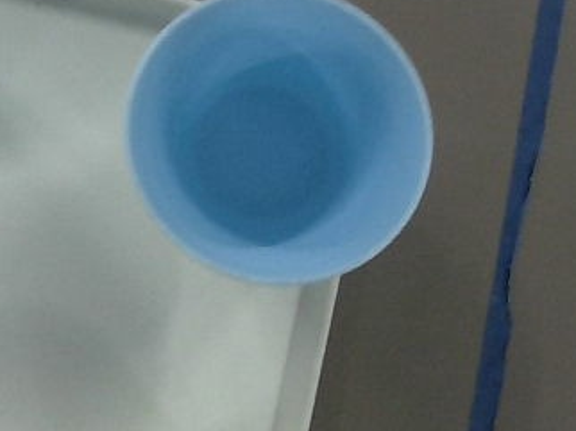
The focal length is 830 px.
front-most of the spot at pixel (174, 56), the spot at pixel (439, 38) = spot at pixel (174, 56)
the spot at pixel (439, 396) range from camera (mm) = 298
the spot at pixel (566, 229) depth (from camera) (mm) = 301
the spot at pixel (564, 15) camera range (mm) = 301
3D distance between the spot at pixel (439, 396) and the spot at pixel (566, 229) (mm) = 76
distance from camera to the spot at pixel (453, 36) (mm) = 297
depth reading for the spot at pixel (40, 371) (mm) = 283
